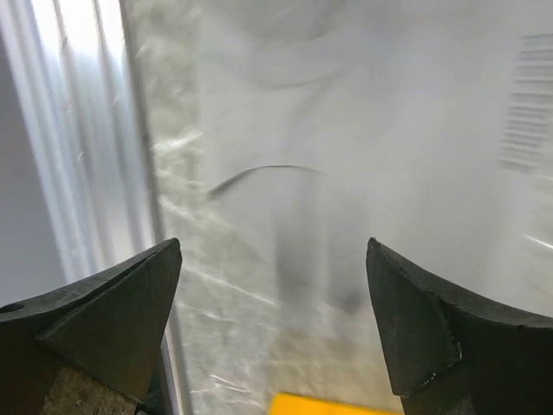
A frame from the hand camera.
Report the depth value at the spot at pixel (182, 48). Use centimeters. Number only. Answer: 22.7
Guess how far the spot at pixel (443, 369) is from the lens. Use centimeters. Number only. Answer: 7.6
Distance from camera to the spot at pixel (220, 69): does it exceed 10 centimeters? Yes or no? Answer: yes
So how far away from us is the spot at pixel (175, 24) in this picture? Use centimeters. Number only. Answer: 22.3
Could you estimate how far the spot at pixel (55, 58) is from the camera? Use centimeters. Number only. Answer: 24.2
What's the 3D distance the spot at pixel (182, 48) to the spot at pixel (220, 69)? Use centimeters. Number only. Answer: 2.9
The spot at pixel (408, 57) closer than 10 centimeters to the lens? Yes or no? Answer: no
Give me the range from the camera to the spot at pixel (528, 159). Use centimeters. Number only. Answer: 21.3
